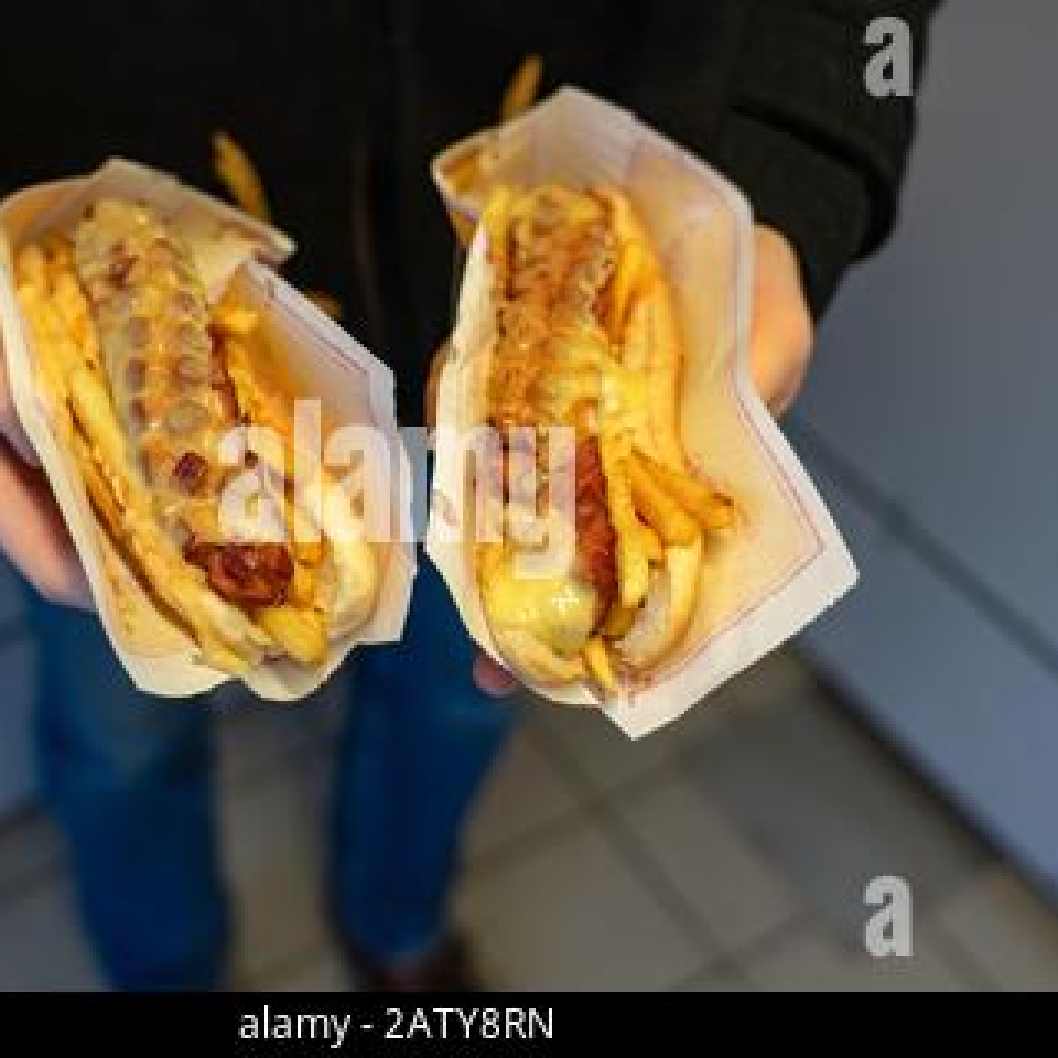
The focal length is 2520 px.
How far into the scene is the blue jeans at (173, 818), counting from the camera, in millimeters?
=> 2127
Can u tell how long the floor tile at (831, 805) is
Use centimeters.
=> 28.4
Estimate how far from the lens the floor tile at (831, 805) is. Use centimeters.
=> 258.5
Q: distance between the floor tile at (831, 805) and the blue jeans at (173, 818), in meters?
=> 0.782
